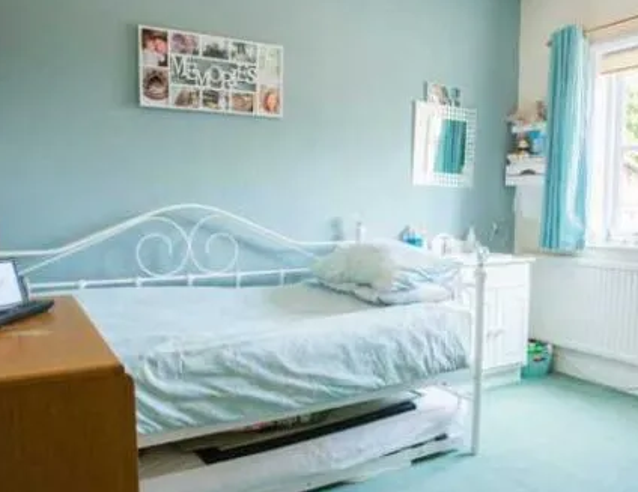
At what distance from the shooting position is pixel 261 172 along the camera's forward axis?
9.69 feet

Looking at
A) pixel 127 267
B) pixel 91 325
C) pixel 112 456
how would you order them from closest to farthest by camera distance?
pixel 112 456
pixel 91 325
pixel 127 267

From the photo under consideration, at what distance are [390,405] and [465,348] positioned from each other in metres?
0.39

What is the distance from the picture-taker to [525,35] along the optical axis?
12.3 ft

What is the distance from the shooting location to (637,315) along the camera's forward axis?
10.00 feet

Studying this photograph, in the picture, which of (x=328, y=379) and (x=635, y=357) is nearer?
(x=328, y=379)

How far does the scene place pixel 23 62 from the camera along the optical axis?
8.00ft

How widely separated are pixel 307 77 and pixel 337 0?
46 centimetres

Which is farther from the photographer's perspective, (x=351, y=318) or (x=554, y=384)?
(x=554, y=384)

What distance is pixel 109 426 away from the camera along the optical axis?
807 mm

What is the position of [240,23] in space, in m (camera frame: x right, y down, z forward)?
(-0.38, -1.08, 2.86)

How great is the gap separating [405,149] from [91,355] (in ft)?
9.07

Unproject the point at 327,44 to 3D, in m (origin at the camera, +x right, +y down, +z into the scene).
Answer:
(0.05, -1.08, 3.10)

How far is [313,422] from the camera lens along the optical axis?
2136 mm

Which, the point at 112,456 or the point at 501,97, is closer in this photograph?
the point at 112,456

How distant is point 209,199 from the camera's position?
2.83 m

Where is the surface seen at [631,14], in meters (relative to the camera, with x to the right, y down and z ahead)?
(1.72, -1.27, 3.10)

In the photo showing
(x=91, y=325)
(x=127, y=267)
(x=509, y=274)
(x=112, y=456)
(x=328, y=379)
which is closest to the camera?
(x=112, y=456)

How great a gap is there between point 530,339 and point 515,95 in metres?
1.63

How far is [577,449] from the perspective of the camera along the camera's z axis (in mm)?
2393

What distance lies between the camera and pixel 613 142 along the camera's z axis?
3.37 m

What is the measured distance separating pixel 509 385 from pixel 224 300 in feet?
6.07

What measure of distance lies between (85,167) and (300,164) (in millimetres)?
1050
